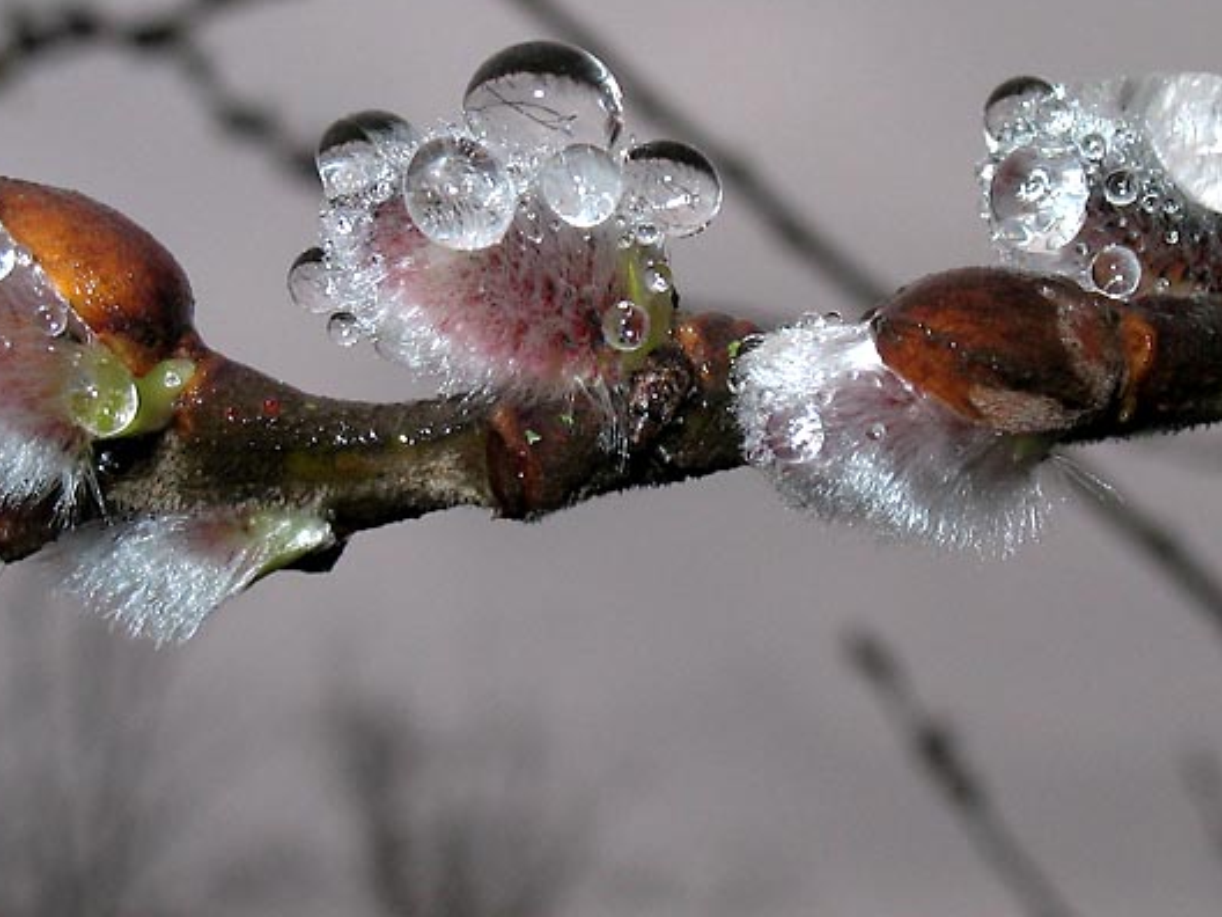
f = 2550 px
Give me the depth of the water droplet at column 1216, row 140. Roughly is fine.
around 0.07 meters
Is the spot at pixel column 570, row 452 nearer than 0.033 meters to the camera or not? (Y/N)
N
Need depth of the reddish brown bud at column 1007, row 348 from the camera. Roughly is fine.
around 0.06 meters
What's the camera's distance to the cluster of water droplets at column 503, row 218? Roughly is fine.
around 0.06 meters
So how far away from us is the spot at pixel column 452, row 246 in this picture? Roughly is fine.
around 0.07 meters
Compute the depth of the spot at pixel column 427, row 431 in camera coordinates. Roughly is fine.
around 0.06 meters
